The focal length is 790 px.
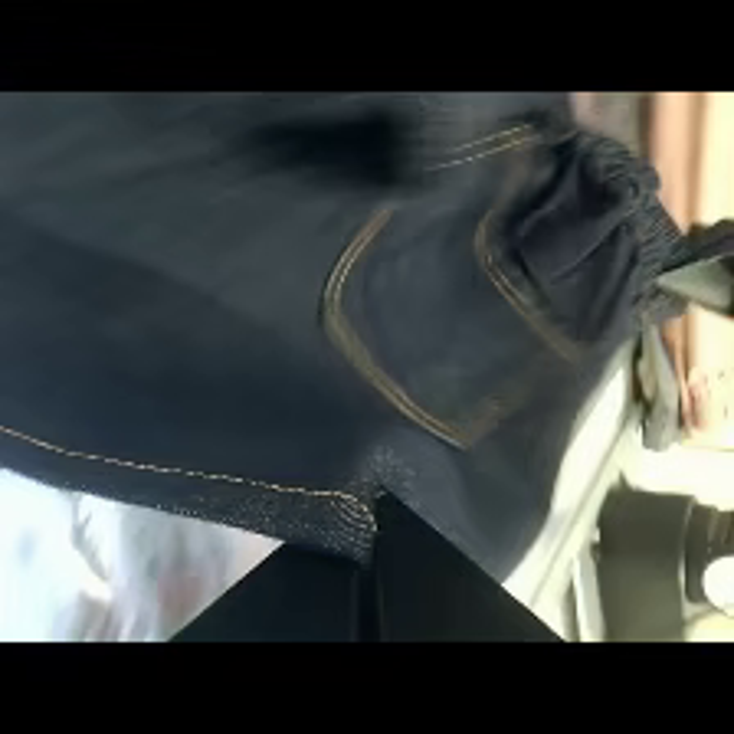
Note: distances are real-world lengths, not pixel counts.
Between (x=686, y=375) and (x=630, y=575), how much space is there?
239 mm

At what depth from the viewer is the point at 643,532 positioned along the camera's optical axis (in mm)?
645

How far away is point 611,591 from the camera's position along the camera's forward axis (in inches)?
25.68

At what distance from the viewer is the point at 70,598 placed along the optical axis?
0.231 metres

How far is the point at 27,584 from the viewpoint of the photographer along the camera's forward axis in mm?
219

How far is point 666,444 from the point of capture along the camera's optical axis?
0.808 meters

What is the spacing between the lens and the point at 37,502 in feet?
0.724

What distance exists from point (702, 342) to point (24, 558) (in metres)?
0.707

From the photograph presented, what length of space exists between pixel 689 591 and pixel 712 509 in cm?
6.9

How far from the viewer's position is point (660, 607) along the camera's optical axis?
63.3cm

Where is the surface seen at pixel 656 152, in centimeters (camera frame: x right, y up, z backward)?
(29.7, 21.5, -74.3)

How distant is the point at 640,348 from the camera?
0.779 metres

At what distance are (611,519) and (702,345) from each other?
219 millimetres

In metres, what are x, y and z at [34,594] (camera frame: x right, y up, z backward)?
(-0.087, -0.061, -0.221)

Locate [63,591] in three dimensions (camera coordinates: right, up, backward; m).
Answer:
(-0.081, -0.062, -0.229)

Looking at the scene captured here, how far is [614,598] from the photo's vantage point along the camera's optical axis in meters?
0.651

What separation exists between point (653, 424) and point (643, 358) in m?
0.071
